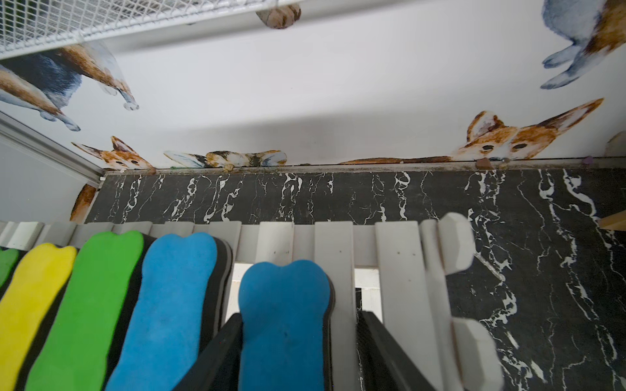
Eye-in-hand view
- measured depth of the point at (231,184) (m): 0.50
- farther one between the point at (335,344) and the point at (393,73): point at (393,73)
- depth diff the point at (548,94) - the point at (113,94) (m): -0.10
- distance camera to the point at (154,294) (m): 0.10
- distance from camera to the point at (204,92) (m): 0.36
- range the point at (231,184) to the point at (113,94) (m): 0.25
